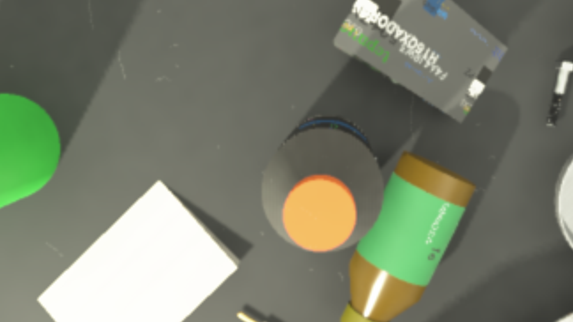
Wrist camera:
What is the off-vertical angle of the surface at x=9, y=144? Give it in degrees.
1
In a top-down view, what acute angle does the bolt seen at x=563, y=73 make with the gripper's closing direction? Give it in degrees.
77
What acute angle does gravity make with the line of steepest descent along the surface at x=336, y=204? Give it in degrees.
90
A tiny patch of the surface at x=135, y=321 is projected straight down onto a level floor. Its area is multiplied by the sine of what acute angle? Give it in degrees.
79
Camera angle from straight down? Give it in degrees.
9
